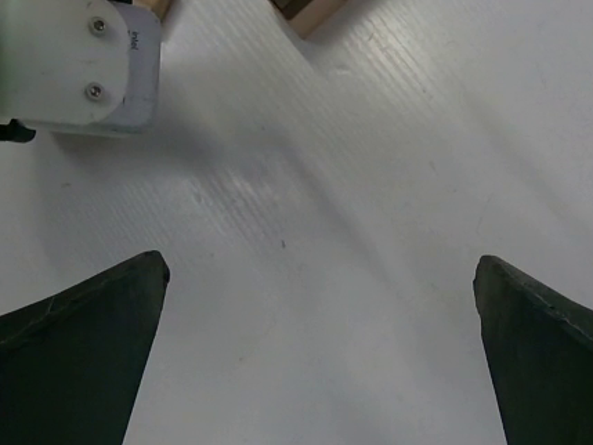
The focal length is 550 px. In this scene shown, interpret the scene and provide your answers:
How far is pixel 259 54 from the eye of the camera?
29.8 cm

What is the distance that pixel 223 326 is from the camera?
12.20 inches

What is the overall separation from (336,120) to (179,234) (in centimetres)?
11.0

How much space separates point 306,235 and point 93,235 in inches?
5.05

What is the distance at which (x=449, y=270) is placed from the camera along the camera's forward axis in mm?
278

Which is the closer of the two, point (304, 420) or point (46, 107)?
point (46, 107)

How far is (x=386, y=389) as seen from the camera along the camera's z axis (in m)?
0.288

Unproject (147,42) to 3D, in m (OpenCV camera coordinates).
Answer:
(-0.048, -0.058, 0.176)

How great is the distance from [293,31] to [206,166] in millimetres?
89

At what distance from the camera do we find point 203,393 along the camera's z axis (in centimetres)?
31.4

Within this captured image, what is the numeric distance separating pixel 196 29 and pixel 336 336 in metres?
0.188

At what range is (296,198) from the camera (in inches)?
11.67

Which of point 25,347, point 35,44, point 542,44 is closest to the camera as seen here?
point 25,347

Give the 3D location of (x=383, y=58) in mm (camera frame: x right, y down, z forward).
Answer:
(46, -87, 282)

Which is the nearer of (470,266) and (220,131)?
(470,266)

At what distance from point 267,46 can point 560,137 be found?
0.162m

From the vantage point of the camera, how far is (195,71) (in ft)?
1.010

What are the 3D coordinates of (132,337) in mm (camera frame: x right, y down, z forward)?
(-39, 27, 132)

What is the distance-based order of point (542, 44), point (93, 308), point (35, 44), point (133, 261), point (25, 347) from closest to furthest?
point (25, 347)
point (93, 308)
point (133, 261)
point (35, 44)
point (542, 44)

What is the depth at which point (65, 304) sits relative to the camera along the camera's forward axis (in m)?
0.108

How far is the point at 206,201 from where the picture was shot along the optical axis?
1.015 feet

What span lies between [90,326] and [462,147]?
214mm

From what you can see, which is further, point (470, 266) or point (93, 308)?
point (470, 266)
